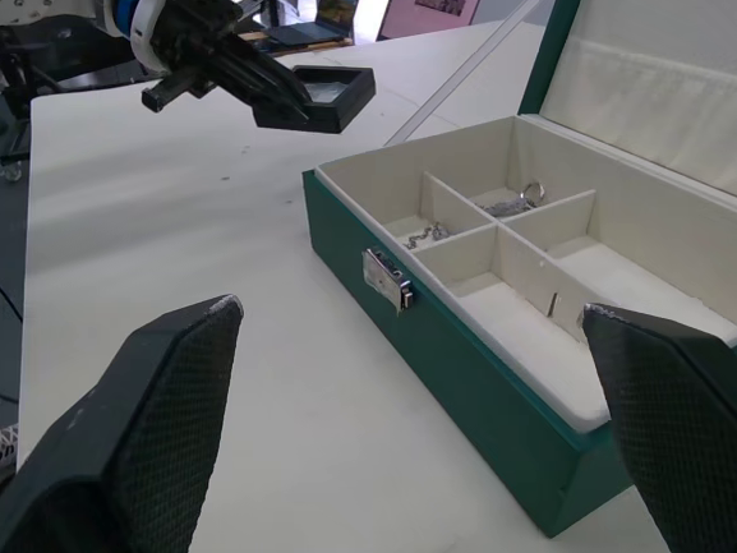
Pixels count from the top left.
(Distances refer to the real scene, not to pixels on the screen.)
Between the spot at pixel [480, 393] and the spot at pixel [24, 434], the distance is 20.1 cm.
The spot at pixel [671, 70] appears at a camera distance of 28.7 cm.
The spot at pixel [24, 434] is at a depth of 22.4 cm.
